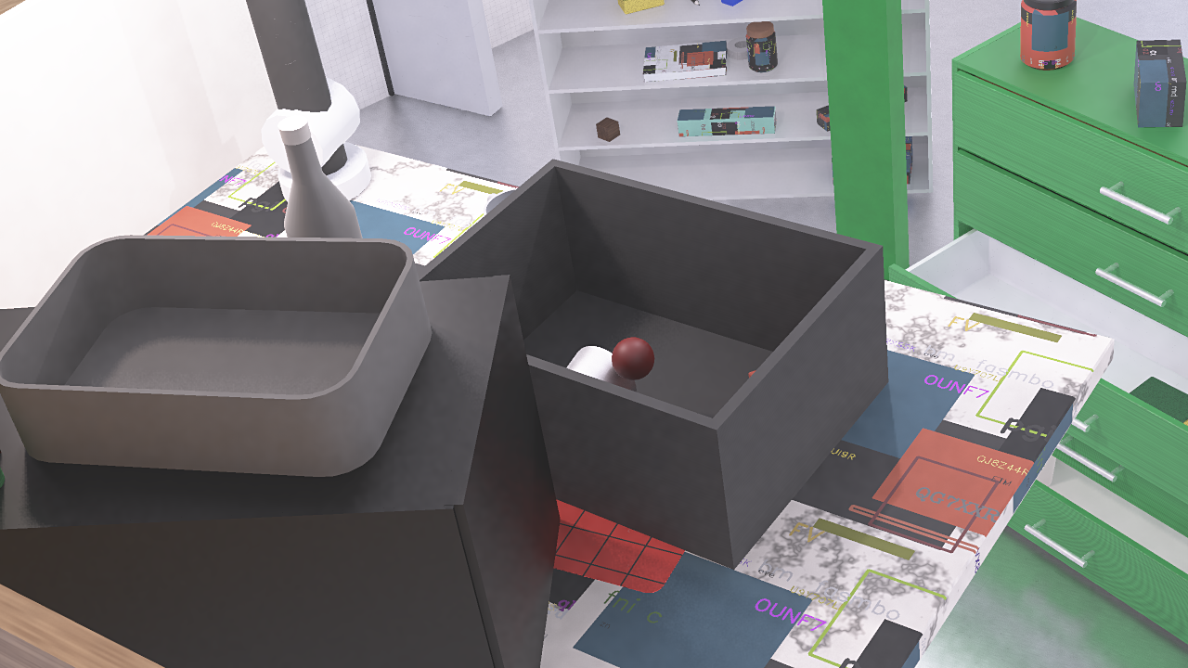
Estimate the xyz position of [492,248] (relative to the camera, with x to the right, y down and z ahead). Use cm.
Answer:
(-10.6, -9.0, 177.4)

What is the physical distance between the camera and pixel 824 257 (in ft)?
5.467

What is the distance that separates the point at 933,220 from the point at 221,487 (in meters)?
2.522

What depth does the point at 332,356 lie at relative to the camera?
1397mm

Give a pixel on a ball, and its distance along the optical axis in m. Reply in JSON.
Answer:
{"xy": [633, 358], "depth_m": 1.663}

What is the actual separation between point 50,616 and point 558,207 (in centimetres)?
110.0

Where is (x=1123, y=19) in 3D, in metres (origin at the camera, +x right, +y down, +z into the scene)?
(1.293, -0.767, 4.136)

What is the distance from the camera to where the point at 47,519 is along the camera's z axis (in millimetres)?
1288

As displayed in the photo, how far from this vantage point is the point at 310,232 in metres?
1.749

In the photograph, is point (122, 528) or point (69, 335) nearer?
point (122, 528)

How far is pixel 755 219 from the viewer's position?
1693 mm

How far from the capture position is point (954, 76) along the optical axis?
263.6cm

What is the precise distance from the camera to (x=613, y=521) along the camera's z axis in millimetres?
1621

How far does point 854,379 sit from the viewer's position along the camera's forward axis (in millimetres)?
1658

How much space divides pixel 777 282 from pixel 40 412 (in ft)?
2.467

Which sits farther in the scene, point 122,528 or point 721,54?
point 721,54

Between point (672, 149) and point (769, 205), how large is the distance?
323mm
